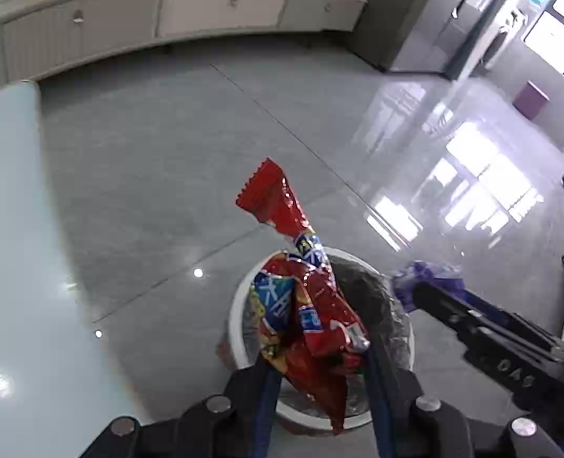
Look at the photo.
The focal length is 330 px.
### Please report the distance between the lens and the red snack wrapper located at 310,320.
0.106 metres.

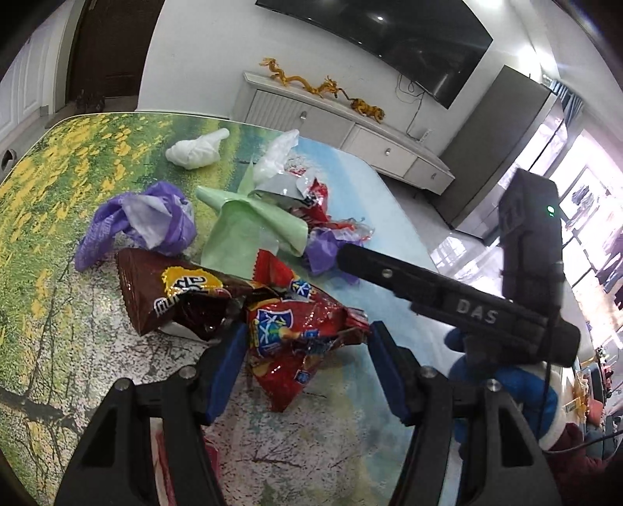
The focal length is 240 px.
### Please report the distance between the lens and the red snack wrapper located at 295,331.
0.107 metres.

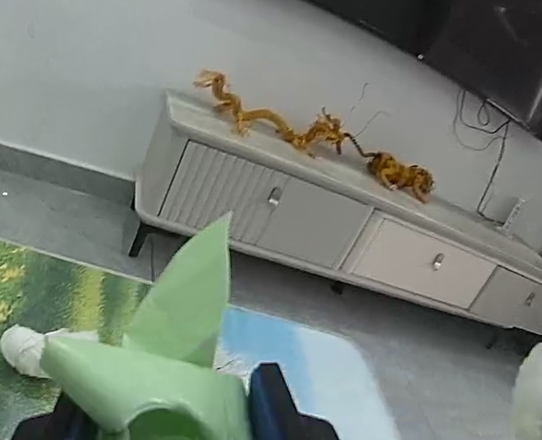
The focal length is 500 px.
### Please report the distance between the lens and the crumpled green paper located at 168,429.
0.098 metres.

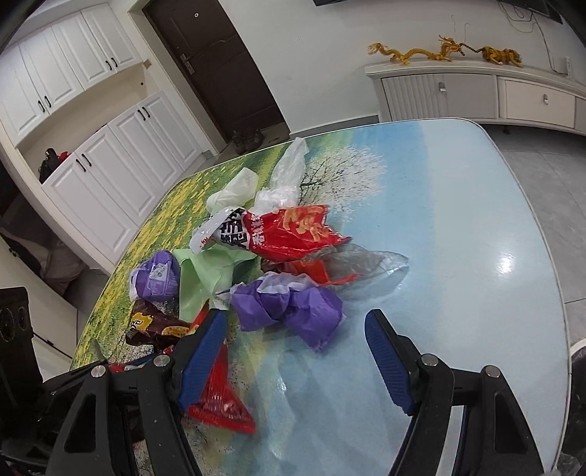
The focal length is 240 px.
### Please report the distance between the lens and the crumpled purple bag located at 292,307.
0.130 metres.

